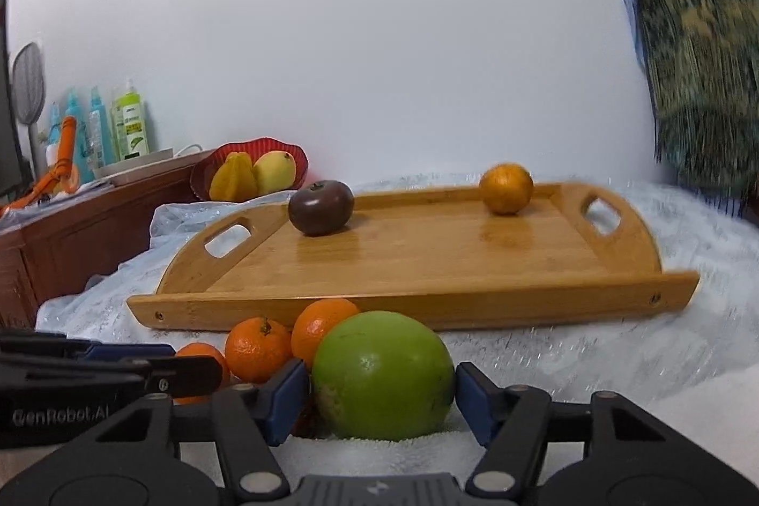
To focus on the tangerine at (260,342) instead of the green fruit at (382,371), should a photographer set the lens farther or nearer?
farther

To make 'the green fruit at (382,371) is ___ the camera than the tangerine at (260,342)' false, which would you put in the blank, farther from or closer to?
farther from

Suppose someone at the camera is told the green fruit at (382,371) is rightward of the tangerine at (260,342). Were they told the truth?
yes

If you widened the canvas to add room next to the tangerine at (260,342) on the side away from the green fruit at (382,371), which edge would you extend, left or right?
left

